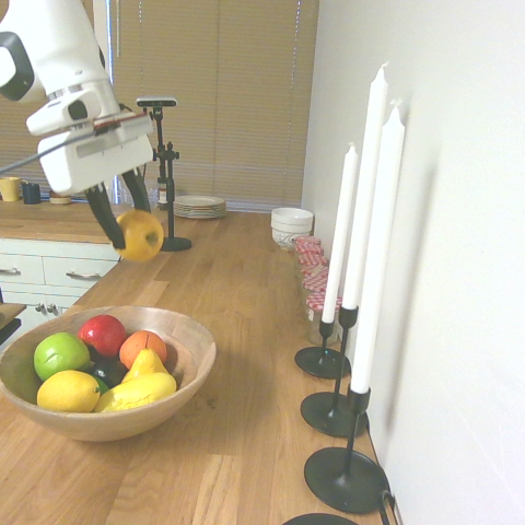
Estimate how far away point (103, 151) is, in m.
0.59
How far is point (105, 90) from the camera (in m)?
0.57
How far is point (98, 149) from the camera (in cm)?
58.6
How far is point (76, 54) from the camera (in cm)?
54.2
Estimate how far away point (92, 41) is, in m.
0.56
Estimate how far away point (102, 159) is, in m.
0.59
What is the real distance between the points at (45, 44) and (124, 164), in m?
0.18
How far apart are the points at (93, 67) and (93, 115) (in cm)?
6.3
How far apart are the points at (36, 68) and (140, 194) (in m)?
0.21
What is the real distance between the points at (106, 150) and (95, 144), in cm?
1.8
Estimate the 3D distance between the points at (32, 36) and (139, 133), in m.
0.19
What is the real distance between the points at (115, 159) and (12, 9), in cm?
21.4
